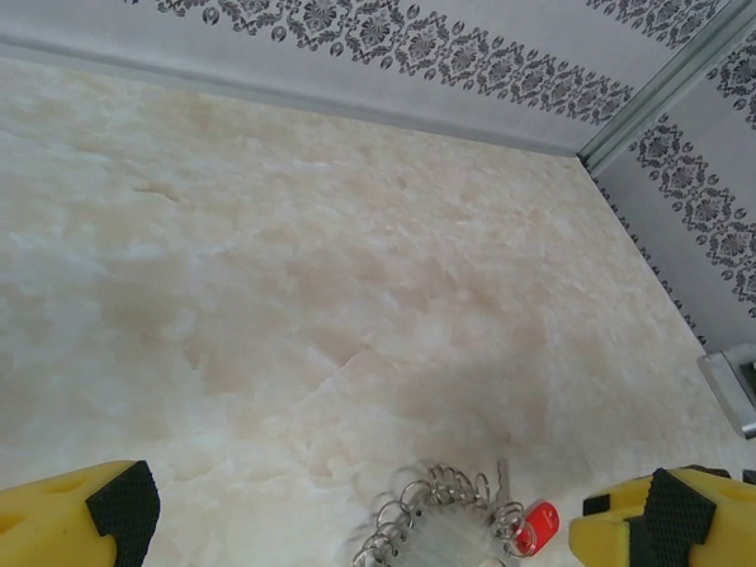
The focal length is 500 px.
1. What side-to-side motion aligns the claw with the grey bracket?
right 153 mm
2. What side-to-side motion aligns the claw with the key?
right 75 mm
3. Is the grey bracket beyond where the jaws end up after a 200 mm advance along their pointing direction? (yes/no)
no
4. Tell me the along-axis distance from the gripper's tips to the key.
200 mm
